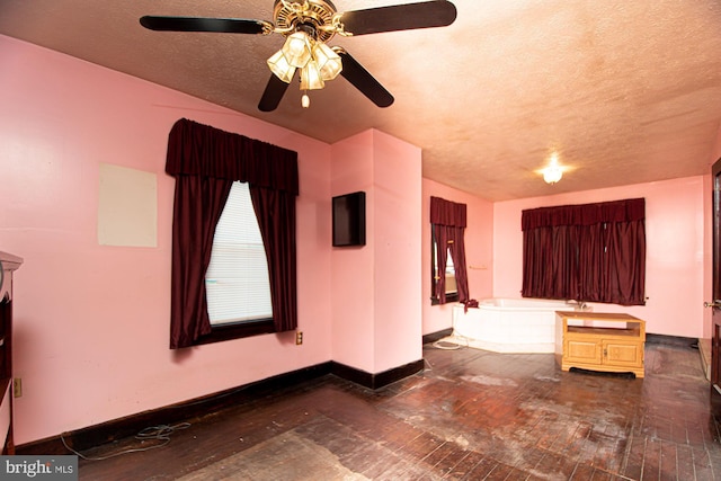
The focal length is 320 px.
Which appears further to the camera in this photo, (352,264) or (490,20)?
(352,264)

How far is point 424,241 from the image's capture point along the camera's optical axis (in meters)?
5.00

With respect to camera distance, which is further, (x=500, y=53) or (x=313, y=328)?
(x=313, y=328)

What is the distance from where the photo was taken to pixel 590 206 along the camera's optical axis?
5523 mm

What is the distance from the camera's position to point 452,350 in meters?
4.51

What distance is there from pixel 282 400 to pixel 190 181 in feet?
6.64

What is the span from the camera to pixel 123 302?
89.4 inches

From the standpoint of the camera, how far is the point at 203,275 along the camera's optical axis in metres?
2.58

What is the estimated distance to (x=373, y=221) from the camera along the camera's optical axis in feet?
10.5

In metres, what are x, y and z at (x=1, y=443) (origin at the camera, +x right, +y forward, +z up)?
(-1.64, 1.47, -0.93)

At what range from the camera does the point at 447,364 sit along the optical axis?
3.93 m

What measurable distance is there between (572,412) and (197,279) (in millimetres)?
3252

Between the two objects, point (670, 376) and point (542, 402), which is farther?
point (670, 376)

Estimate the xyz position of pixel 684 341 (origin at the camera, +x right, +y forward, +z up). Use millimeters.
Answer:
(4858, 4832, -1521)

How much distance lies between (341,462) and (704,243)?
587cm

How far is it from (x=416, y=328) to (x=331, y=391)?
1.15 m

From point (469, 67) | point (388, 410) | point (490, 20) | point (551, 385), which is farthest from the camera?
point (551, 385)

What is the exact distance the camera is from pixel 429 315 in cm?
500

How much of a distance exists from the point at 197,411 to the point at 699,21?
160 inches

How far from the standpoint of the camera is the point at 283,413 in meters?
2.62

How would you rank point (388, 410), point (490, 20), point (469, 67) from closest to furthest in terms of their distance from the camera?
point (490, 20), point (469, 67), point (388, 410)

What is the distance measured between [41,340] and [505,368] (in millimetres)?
4157

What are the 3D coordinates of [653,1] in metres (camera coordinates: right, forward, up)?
(1.44, 1.58, 1.17)
